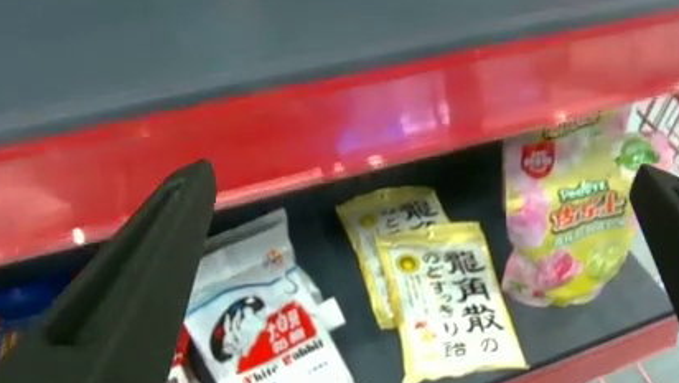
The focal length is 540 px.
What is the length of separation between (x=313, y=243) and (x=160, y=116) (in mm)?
477

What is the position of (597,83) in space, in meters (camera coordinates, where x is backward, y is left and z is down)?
(-0.244, -0.121, -0.051)

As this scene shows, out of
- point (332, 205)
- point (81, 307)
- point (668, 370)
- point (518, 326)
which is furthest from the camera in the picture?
point (668, 370)

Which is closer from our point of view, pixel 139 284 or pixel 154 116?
pixel 139 284

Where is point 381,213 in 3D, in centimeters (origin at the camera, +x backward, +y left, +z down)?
(-67.7, -5.5, 2.9)

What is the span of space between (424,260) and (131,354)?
1.799ft

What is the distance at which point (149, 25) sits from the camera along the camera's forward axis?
0.813 ft

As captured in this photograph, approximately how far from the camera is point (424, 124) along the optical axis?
229 millimetres

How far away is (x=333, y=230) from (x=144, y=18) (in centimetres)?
45.5

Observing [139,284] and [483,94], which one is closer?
[139,284]

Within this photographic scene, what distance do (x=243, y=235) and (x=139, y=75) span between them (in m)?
0.414

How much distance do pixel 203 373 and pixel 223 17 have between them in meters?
0.399

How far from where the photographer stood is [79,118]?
0.201m

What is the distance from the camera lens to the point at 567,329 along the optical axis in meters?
0.574

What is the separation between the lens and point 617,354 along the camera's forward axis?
57.4cm

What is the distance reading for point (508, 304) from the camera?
599mm

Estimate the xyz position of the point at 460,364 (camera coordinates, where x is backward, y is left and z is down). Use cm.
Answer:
(-53.9, -12.5, 17.7)

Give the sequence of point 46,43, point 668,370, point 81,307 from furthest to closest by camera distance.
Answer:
1. point 668,370
2. point 46,43
3. point 81,307

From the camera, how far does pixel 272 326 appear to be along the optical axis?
0.548 meters

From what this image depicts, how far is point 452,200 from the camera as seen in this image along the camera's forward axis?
693 millimetres

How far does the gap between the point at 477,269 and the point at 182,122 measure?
1.545 ft

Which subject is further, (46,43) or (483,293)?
(483,293)

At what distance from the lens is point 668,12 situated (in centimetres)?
24.4
